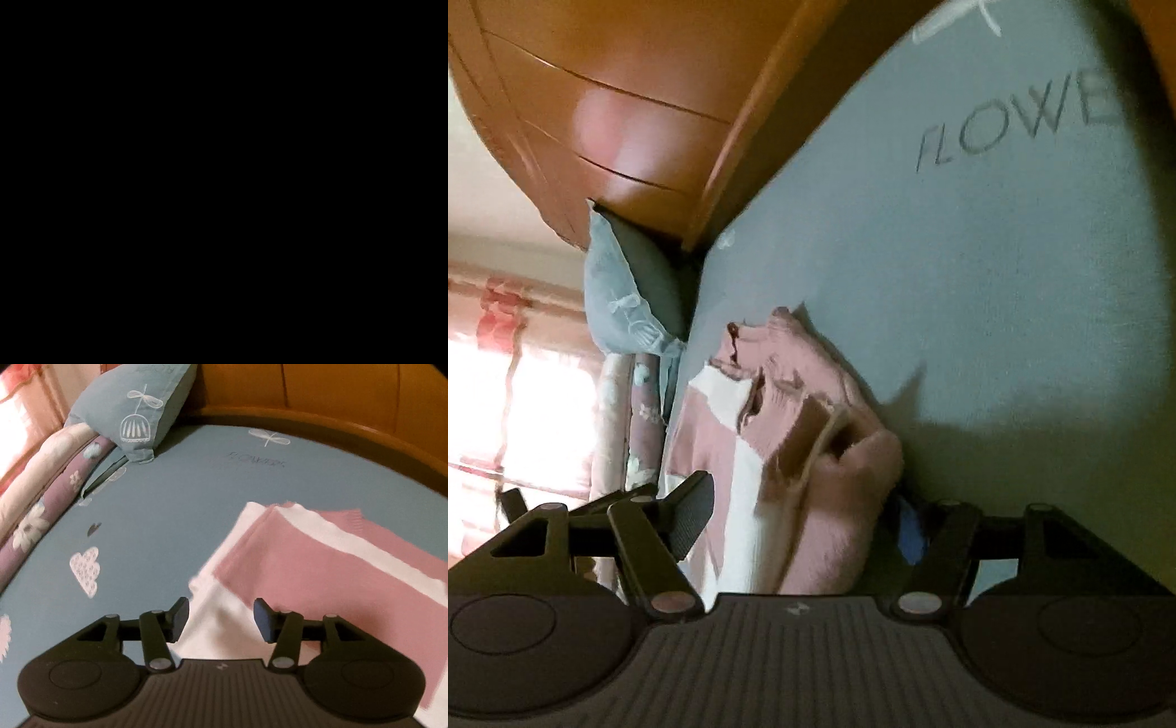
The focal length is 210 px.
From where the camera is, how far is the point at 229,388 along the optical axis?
460 millimetres

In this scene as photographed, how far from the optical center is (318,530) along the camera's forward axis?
0.24 meters

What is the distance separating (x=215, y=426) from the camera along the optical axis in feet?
1.75

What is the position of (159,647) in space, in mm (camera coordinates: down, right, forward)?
(36, -23, 69)

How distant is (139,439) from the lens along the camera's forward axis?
485 millimetres

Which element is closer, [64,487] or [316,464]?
[316,464]

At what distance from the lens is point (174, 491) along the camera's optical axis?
0.38m

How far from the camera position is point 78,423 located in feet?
1.50

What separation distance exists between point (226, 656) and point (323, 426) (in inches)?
19.15

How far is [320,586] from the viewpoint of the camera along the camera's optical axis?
0.20 metres

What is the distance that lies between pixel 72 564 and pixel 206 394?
60.6cm

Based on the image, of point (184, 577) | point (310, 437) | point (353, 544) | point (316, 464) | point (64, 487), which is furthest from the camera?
point (64, 487)

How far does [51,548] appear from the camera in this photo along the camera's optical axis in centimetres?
39.9

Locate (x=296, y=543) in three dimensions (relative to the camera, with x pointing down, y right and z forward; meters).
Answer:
(-0.011, 0.090, 0.237)

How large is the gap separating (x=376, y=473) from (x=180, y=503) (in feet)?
1.24

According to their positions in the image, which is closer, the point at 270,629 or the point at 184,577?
the point at 270,629

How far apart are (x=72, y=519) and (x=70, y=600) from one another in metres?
0.27

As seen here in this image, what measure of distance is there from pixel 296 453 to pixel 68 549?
0.53 m

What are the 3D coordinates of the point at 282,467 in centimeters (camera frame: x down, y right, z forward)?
(-15.8, 11.5, 35.3)

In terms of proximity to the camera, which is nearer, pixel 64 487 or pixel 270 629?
pixel 270 629

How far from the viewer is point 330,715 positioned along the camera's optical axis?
0.117ft

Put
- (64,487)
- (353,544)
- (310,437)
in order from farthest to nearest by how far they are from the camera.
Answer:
(64,487)
(310,437)
(353,544)

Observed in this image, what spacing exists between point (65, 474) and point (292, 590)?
659 millimetres
